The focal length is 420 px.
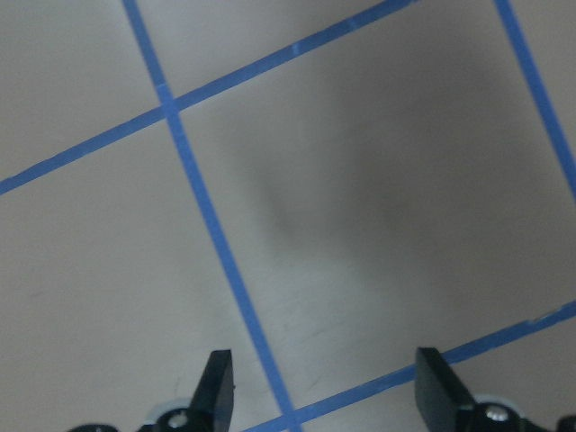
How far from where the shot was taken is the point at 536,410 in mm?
283

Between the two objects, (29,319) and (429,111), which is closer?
(429,111)

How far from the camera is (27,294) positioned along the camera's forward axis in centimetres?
31.3

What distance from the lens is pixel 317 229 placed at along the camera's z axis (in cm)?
29.6

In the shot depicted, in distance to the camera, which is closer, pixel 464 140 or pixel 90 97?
pixel 464 140

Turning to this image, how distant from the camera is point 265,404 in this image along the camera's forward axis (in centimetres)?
29.9

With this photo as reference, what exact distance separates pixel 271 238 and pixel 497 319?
0.541ft

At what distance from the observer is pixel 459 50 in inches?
11.32

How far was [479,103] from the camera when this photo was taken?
28.6 cm

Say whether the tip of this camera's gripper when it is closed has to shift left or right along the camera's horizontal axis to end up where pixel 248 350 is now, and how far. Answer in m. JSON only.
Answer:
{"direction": "left", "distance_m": 0.042}

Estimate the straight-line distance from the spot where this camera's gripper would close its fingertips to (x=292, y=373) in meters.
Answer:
0.147

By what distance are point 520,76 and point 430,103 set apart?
6.3 cm

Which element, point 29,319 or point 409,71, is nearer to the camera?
point 409,71

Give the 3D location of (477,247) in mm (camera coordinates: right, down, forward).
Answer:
(128, 21, 287)

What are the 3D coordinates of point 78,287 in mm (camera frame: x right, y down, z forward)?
(-157, 52, 310)

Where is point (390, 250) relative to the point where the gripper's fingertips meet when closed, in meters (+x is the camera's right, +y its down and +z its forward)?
(0.057, -0.034, 0.131)

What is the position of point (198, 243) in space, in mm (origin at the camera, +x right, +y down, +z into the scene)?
(-67, 19, 303)

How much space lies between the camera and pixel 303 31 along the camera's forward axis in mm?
296

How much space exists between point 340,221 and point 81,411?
0.781ft

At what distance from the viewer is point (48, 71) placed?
1.025 feet

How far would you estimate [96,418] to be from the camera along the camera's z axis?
0.309 meters

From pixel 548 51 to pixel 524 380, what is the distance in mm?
225

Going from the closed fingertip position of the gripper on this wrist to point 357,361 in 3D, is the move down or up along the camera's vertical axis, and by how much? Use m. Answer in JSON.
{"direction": "down", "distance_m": 0.044}

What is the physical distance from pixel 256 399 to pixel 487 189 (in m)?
0.219
